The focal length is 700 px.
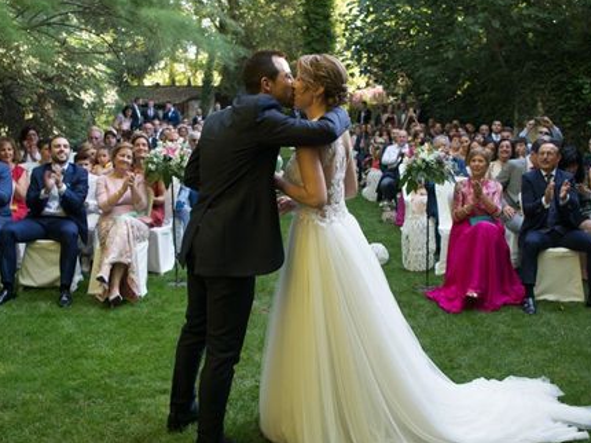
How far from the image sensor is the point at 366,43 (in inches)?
586

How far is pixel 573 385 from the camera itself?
14.1ft

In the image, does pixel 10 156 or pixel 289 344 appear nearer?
pixel 289 344

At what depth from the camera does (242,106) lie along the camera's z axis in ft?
9.96

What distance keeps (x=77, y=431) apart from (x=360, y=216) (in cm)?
764

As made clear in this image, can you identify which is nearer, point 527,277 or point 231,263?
point 231,263

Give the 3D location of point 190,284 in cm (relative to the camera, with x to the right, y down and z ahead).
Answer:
(-50, 30, 334)

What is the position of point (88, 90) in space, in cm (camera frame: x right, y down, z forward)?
(-362, -230, 1222)

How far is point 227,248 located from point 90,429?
139 cm

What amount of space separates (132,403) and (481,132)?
364 inches

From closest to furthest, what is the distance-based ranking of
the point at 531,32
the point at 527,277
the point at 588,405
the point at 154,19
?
1. the point at 588,405
2. the point at 527,277
3. the point at 154,19
4. the point at 531,32

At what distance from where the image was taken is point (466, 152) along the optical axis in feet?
30.7

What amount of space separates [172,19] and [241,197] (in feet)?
27.9

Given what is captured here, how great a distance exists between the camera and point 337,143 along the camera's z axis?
11.2ft

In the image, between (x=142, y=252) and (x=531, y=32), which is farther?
(x=531, y=32)

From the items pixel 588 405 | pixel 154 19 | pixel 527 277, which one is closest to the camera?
pixel 588 405

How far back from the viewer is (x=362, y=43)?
49.2 feet

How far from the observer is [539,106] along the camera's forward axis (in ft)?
44.0

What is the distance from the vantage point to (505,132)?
10.6 m

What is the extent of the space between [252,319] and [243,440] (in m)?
2.25

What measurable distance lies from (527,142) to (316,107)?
733 cm

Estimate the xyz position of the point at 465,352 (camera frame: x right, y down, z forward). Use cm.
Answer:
(120, 92, 493)

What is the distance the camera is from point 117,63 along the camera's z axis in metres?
12.4
